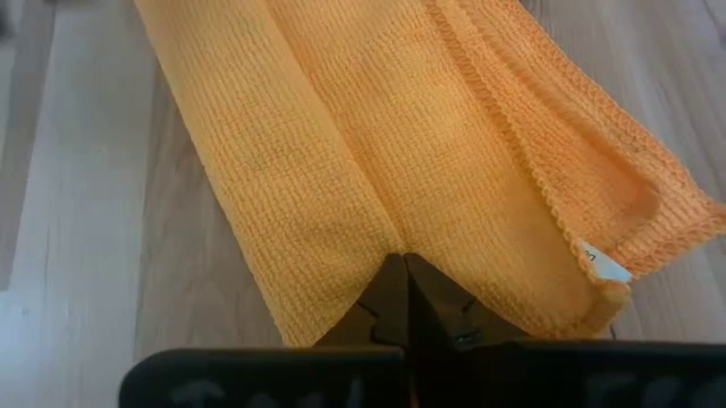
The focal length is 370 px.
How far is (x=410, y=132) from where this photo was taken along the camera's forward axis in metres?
0.11

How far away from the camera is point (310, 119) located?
0.363 feet

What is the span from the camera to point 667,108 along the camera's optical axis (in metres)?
0.11

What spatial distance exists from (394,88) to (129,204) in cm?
8.8

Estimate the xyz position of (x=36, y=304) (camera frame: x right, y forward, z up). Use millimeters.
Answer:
(-90, 101, -27)

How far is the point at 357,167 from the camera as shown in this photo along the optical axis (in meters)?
0.11

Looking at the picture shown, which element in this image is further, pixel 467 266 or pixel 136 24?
pixel 136 24

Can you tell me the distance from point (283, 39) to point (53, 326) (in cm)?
10.6

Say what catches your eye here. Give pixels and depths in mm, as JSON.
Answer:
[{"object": "orange towel", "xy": [431, 149], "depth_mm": 112}]

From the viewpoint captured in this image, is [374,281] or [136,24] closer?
[374,281]

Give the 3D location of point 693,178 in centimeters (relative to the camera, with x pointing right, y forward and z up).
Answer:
(9.3, 10.2, 0.8)

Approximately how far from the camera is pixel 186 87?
11.2cm

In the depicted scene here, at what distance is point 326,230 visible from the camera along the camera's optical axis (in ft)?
0.34

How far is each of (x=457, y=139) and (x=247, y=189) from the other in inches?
2.52

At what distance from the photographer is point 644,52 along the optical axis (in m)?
0.11

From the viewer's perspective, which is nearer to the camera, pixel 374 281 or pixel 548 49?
pixel 374 281

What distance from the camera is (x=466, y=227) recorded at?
106 mm

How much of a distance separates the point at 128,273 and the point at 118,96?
57 millimetres
